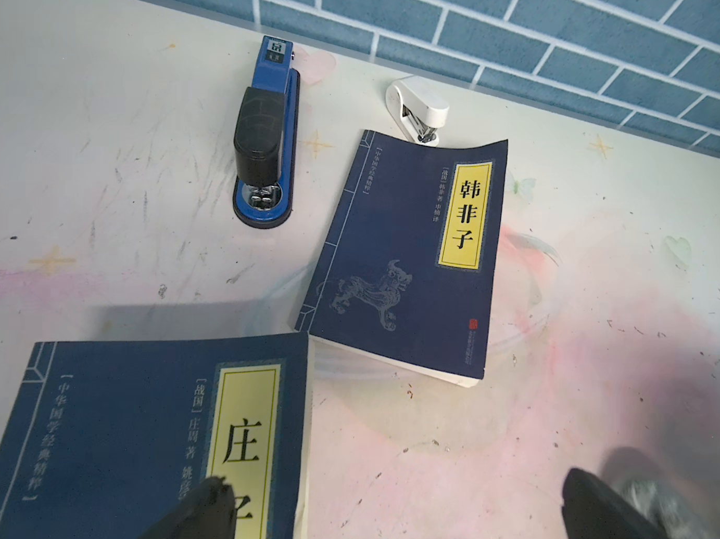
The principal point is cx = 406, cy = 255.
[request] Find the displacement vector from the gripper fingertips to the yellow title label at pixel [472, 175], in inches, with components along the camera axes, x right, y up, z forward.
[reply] (2.4, 5.1, 7.6)
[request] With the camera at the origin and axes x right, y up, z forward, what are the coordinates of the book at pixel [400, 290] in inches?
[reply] (0.1, -0.3, 10.0)
